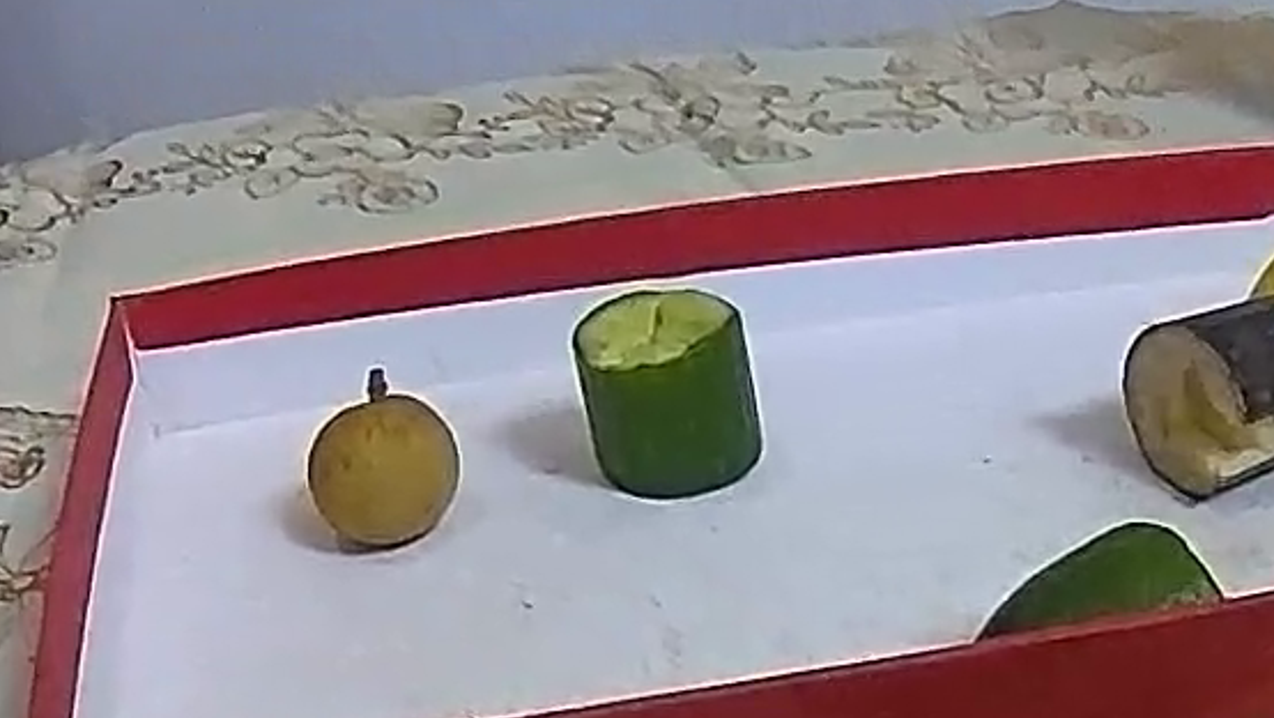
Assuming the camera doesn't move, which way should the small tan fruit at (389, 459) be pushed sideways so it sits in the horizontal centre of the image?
Right.
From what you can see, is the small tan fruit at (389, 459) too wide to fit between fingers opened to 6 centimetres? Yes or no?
No.
